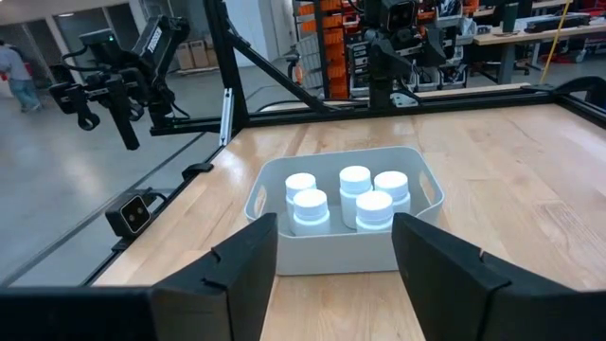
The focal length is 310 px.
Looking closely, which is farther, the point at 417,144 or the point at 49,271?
the point at 49,271

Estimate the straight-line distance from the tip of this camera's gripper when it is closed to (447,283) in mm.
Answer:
45

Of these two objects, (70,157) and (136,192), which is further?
(70,157)

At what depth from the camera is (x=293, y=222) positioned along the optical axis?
1.098 ft

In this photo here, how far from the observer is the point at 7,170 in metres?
3.408

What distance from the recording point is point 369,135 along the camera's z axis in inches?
25.46

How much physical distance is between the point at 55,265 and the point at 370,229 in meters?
2.164

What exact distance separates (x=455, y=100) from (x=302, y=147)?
0.384 m

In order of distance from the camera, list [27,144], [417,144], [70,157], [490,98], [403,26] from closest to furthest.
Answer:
1. [403,26]
2. [417,144]
3. [490,98]
4. [70,157]
5. [27,144]

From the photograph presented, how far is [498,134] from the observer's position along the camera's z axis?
0.562 metres

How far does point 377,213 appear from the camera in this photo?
29.5 cm

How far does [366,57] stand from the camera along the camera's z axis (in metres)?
0.522

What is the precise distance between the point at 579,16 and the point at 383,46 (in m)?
2.324

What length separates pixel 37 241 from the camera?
2046 millimetres

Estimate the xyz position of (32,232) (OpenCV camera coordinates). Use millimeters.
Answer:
(-1923, 427, 2156)

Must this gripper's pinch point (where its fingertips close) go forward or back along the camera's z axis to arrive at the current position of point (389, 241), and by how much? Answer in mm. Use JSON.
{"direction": "forward", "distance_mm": 177}

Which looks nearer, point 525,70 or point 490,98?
point 490,98

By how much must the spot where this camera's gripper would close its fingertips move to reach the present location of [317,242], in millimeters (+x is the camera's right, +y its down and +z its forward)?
(3, 48, 185)

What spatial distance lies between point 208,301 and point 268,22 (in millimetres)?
5693

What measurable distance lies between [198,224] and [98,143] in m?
4.226

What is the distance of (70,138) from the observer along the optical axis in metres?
4.151

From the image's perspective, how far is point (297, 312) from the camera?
28.8cm

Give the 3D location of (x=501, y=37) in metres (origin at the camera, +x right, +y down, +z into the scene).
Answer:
(1.353, -0.923, 2.083)

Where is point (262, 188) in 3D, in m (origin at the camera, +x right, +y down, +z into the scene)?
(-0.056, 0.023, 0.423)

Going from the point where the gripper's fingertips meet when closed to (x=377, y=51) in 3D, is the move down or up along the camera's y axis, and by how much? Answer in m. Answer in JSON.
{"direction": "up", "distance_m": 0.212}

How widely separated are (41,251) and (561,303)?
2568 millimetres

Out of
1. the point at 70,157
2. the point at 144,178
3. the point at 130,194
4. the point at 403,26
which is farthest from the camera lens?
the point at 70,157
